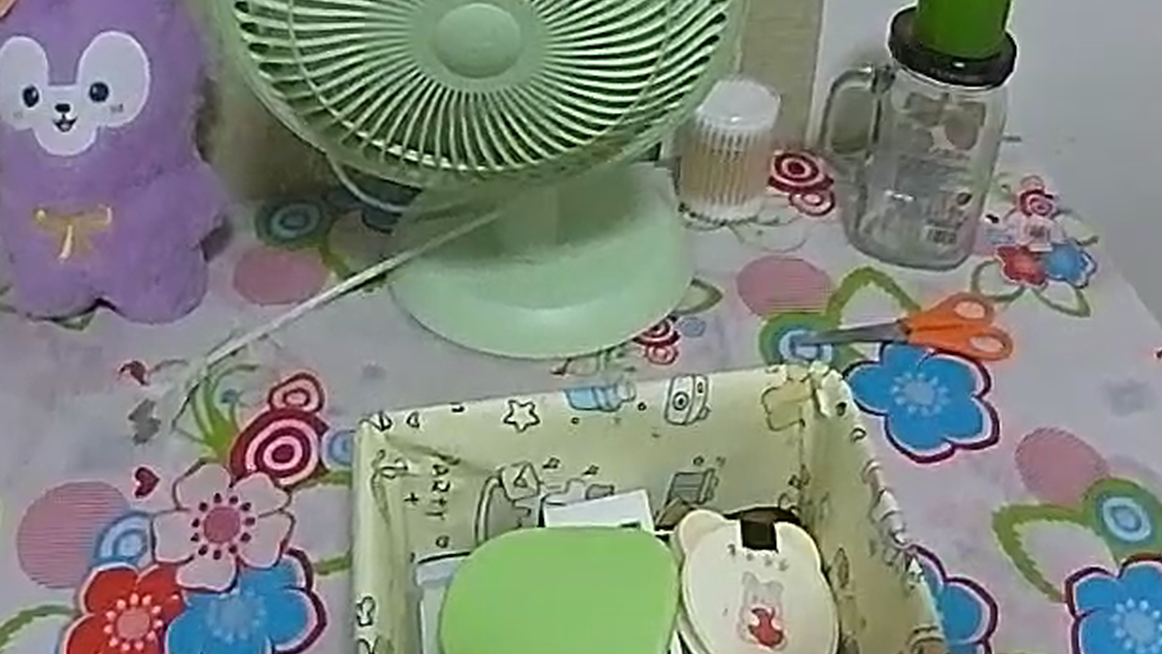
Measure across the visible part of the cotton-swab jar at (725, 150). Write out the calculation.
Actual size ≈ 8.9 cm
Edge pixels: (709, 221), (743, 78)
Size in pixels = √((743 - 709)² + (221 - 78)²) = 147 px
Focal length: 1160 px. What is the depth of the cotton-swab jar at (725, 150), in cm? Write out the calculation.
Distance from the camera = focal length · actual size / size in pixels = 1160 · 8.9 / 147 = 70.2 cm
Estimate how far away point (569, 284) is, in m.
0.620
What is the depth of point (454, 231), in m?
0.628
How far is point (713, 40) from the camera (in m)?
0.471
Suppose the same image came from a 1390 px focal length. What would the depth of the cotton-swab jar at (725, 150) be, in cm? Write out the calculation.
Distance from the camera = focal length · actual size / size in pixels = 1390 · 8.9 / 147 = 84.2 cm
